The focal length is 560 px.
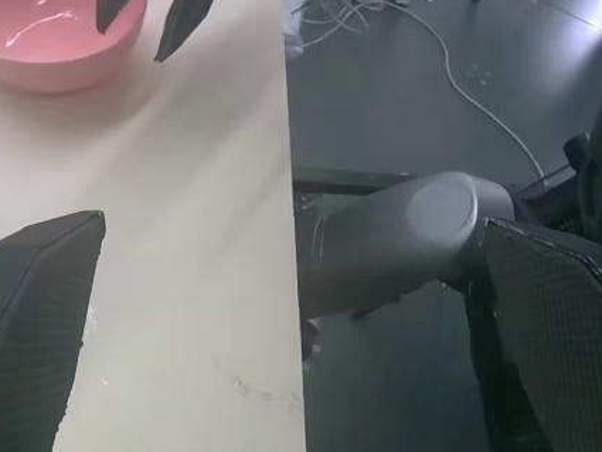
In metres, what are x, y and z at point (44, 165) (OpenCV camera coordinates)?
(-0.156, -0.037, 0.326)

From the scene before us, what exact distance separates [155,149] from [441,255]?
0.784 feet

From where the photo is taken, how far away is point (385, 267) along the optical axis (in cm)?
48.4

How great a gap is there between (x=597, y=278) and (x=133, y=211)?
285 millimetres

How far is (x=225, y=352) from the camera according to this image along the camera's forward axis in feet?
0.96

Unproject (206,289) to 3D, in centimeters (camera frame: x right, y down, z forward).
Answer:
(-5.3, 3.5, 30.8)

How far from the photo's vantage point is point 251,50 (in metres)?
0.41

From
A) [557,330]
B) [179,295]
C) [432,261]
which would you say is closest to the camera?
[557,330]

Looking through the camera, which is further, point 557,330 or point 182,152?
point 182,152

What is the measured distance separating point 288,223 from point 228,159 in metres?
0.06

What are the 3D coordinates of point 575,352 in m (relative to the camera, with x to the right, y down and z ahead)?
(0.036, 0.017, 0.078)

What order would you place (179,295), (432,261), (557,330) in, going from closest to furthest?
(557,330)
(179,295)
(432,261)

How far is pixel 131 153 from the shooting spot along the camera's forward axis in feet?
1.13

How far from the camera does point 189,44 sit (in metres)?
0.40

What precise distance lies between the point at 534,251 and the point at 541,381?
0.02 metres

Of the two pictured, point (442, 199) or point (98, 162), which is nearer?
point (98, 162)

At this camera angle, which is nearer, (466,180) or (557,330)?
(557,330)

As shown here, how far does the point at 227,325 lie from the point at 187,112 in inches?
5.97

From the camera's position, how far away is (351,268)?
0.51 m

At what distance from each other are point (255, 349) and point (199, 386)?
0.115ft

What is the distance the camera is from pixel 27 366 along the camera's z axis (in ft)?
0.22

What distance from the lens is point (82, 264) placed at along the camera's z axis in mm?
86

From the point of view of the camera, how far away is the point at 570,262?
0.08 metres
